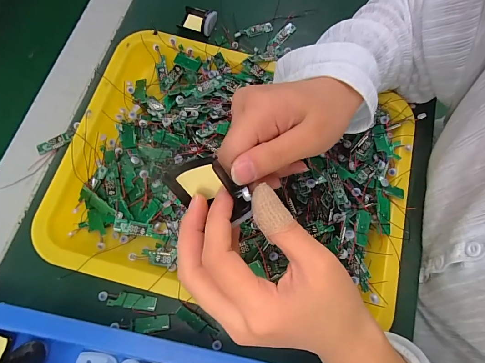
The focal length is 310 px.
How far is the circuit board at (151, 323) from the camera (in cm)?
28.1
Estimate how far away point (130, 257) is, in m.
0.282
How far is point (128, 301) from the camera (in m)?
0.283
